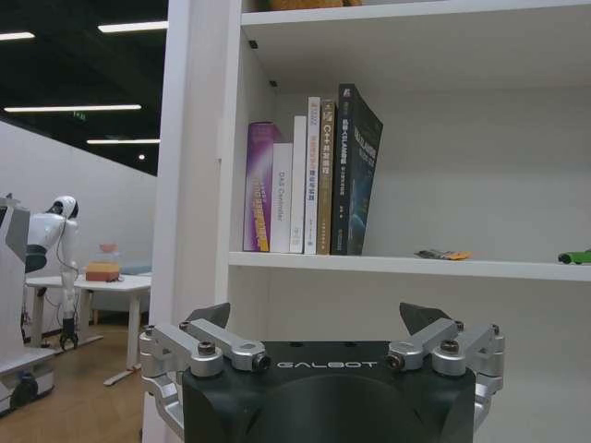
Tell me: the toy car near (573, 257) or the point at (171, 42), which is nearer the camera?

the toy car near (573, 257)

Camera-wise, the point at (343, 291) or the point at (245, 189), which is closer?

the point at (245, 189)

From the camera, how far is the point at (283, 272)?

73.2 cm

